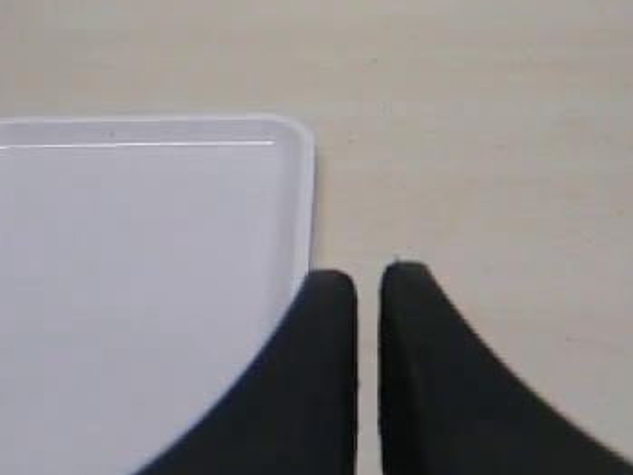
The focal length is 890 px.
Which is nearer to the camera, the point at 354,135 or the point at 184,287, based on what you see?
the point at 184,287

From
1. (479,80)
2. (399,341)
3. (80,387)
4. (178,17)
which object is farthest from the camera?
(178,17)

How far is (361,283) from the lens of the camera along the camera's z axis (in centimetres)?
41.2

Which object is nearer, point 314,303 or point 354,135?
point 314,303

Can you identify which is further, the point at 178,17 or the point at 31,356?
the point at 178,17

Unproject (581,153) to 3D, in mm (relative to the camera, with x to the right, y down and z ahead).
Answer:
(144, -46, 483)

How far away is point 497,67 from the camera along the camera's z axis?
0.554 m

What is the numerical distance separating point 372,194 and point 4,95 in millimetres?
247

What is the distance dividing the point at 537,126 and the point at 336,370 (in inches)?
17.30

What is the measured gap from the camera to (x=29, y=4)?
2.121 feet

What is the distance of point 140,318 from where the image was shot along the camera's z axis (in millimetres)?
405

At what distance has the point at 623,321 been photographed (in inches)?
15.38

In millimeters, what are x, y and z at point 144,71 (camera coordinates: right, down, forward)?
(-110, -106, 565)

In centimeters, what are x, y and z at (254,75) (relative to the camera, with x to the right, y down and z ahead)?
(-3.9, -10.2, 55.9)

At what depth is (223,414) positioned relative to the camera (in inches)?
3.19

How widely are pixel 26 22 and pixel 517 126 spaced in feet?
1.157

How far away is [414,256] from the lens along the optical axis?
0.425 metres

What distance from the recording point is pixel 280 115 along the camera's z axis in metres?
0.507

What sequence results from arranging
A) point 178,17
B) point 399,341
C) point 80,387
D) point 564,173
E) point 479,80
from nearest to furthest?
1. point 399,341
2. point 80,387
3. point 564,173
4. point 479,80
5. point 178,17

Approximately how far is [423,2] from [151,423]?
0.384m

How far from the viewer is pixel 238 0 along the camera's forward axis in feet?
2.101

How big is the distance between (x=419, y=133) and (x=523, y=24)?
0.152 m

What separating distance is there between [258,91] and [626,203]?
8.88 inches
